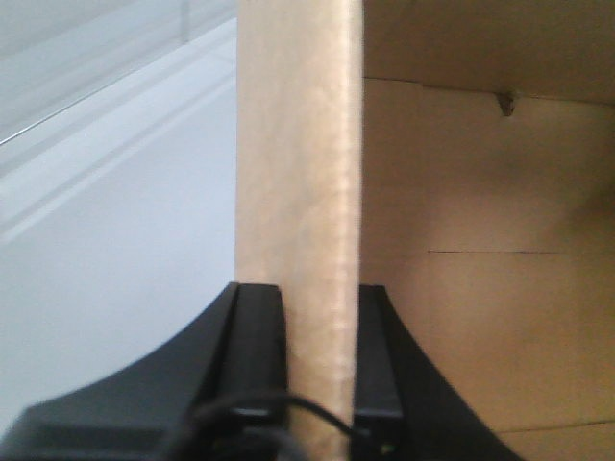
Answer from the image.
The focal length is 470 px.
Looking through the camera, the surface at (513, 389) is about 34.6 cm away.
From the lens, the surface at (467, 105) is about 37.0 cm away.
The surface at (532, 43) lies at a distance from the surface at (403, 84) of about 8.7 cm.
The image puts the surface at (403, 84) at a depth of 35.0 cm.
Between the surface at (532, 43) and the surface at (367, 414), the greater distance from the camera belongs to the surface at (532, 43).
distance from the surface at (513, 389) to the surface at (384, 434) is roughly 32.5 cm
